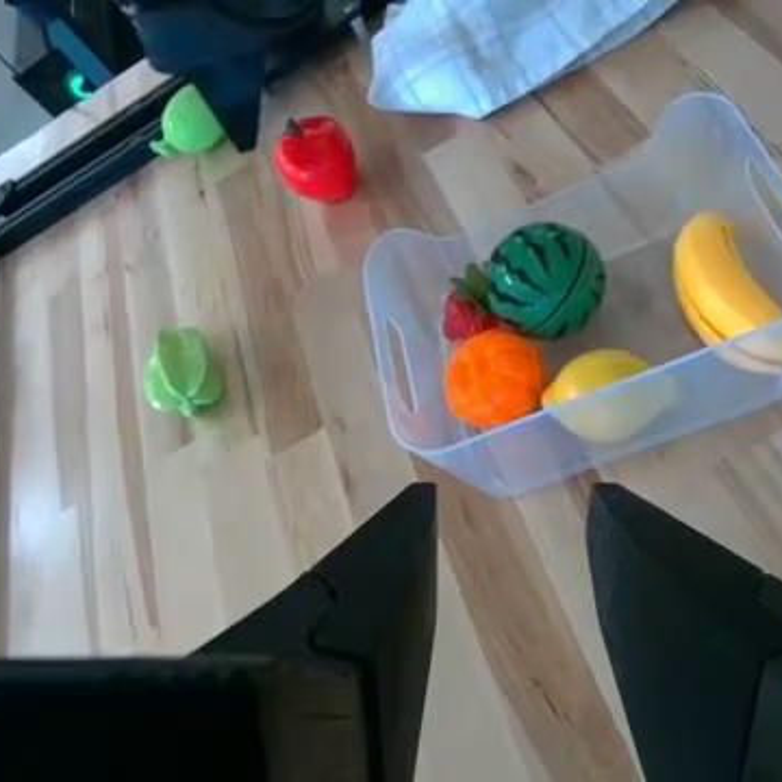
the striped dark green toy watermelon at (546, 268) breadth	5.6 cm
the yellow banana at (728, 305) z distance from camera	31.8 cm
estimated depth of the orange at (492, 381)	33.7 cm
